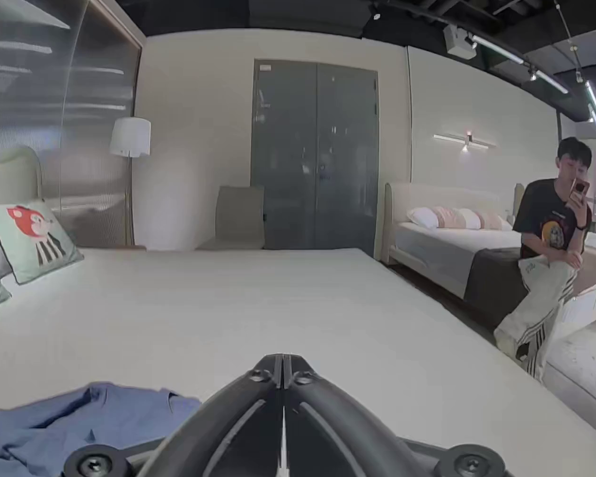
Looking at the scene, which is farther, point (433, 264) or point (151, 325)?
point (433, 264)

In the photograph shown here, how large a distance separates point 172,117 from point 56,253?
2.231 metres

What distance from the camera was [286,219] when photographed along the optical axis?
9.655 feet

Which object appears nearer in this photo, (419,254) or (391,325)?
(391,325)

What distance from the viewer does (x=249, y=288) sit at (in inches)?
33.13

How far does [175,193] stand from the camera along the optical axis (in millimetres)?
2711

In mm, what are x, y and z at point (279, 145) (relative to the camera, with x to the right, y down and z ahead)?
(-193, -1008, 2785)

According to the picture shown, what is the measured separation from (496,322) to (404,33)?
351.1 cm

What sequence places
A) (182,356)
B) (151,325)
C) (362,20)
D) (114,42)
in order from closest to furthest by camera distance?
(182,356), (151,325), (114,42), (362,20)

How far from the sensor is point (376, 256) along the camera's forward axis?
124.57 inches

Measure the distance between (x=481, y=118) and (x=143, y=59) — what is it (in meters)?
4.449

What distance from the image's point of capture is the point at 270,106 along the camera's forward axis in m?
2.690

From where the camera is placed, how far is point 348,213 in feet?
9.925

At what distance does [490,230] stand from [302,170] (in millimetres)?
2223

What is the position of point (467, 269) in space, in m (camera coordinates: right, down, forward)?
(1.178, 0.216, 1.632)

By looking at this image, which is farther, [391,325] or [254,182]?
[254,182]

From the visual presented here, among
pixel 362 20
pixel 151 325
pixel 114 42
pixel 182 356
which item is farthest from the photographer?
pixel 362 20

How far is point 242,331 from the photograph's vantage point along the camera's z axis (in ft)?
1.882

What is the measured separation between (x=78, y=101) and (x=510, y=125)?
17.303ft

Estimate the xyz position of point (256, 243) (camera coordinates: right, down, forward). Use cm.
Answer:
(-29.2, 3.8, 188.1)

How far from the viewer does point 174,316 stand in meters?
0.615

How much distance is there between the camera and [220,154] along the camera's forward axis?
271.6 centimetres

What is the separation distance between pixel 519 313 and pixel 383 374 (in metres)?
1.014
